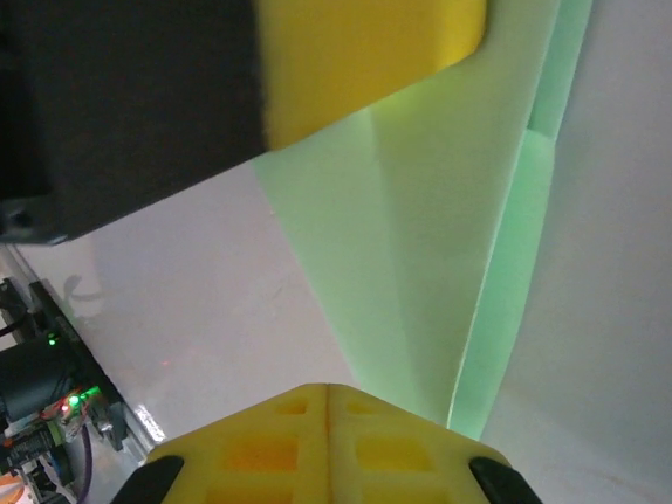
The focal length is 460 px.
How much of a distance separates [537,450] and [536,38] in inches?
3.09

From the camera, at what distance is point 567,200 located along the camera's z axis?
76mm

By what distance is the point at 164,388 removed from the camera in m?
0.265

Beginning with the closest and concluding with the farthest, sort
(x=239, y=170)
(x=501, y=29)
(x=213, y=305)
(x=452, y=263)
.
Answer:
(x=501, y=29) → (x=452, y=263) → (x=239, y=170) → (x=213, y=305)

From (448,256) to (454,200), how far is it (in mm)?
12

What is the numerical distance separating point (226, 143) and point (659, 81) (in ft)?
0.192

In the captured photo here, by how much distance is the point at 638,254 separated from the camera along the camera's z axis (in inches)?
2.80

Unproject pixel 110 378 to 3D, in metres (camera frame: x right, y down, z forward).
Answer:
(-0.179, 0.101, 0.360)

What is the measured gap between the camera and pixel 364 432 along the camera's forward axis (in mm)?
72

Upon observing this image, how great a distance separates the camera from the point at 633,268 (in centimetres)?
7.2

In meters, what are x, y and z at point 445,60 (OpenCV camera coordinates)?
(0.016, -0.028, 0.068)

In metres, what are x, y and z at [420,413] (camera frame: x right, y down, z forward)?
(0.021, 0.041, 0.117)

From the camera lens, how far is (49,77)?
5.1 centimetres

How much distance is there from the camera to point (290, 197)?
0.127 m

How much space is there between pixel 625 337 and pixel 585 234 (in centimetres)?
1.8

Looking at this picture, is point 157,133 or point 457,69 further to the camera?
point 457,69

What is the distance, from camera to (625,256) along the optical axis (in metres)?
0.073

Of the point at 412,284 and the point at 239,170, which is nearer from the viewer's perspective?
the point at 412,284

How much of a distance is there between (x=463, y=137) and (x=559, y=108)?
0.68 inches

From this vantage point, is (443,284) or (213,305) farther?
(213,305)

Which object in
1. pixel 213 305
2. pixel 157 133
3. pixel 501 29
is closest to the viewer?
pixel 157 133

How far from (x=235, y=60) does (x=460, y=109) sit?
0.153 ft

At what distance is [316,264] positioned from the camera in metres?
0.128
